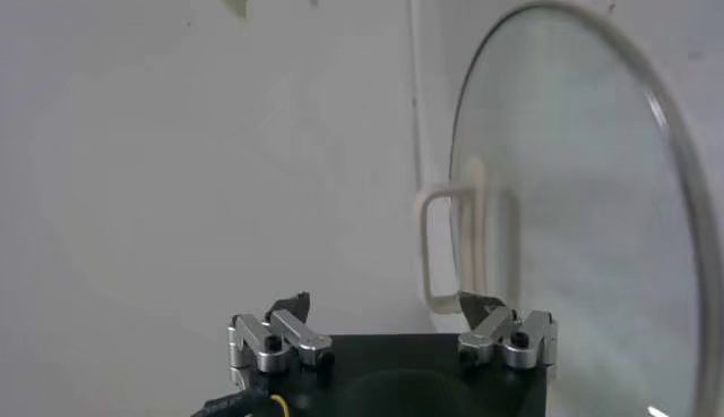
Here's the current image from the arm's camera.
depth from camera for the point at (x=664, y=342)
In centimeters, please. 14.4 cm.
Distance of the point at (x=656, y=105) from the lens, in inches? 5.4 in.
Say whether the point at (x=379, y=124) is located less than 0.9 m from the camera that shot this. Yep.
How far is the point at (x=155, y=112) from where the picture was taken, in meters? 0.538 m.
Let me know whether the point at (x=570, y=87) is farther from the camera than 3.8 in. Yep.
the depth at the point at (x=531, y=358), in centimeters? 14.5 cm.
